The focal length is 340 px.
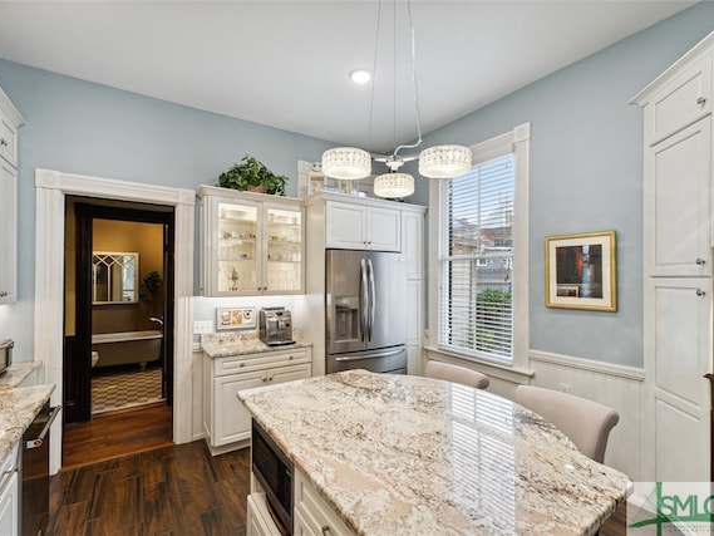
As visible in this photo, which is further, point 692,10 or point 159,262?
point 159,262

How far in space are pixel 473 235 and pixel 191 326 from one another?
113 inches

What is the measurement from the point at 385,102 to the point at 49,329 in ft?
11.1

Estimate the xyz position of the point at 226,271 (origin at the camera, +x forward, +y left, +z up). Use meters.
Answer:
(3.30, 1.25, -0.04)

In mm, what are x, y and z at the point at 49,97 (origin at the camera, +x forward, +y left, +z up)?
(2704, 2430, 1349)

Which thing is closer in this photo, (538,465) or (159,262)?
(538,465)

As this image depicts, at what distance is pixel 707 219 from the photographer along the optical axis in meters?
1.72

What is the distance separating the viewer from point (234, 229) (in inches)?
132

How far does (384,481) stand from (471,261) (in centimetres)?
275

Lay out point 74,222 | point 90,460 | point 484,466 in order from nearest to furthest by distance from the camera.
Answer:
point 484,466 < point 90,460 < point 74,222

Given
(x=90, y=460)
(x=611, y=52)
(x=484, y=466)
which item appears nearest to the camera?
(x=484, y=466)

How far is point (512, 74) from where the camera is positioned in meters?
2.78

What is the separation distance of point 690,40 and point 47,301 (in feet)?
15.6

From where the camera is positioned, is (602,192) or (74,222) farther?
(74,222)

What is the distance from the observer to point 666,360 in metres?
2.01

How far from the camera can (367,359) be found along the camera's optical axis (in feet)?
11.3

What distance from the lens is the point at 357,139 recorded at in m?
4.07

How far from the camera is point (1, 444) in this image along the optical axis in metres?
1.31

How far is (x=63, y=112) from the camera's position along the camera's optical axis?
9.02ft

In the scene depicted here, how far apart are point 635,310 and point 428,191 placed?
2266 millimetres

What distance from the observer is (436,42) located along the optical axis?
93.5 inches

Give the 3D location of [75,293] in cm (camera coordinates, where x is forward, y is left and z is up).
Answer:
(371, 305, -27)

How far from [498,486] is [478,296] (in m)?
2.52
